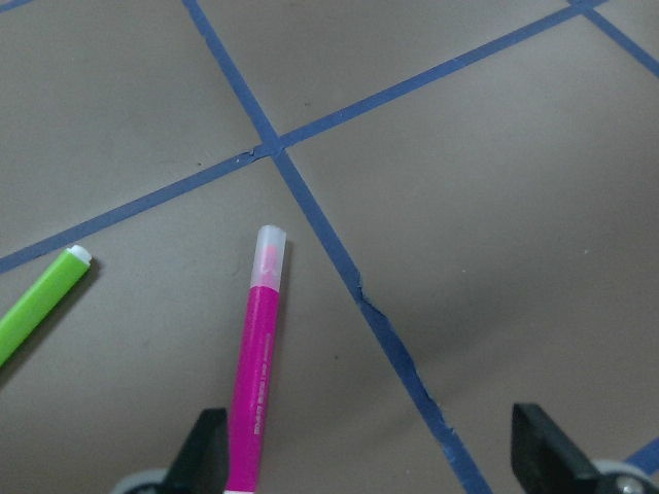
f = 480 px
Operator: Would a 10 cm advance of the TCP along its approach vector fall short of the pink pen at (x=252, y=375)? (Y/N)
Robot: N
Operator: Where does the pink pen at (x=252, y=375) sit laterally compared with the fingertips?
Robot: left by 4.9 cm
